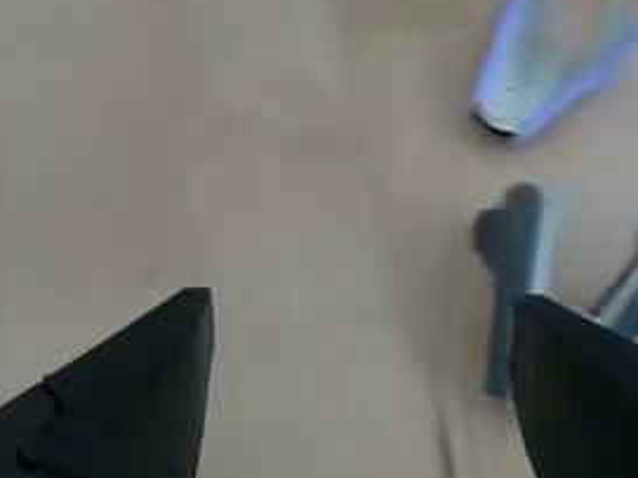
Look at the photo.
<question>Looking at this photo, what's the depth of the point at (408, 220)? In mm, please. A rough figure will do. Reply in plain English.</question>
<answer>The point at (408, 220) is at a depth of 205 mm.</answer>
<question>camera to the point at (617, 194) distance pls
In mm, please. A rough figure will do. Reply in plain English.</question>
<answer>From the viewpoint of this photo, the point at (617, 194) is 223 mm away.</answer>
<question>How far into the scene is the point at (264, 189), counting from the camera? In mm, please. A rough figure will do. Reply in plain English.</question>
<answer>The point at (264, 189) appears at a camera distance of 199 mm.</answer>
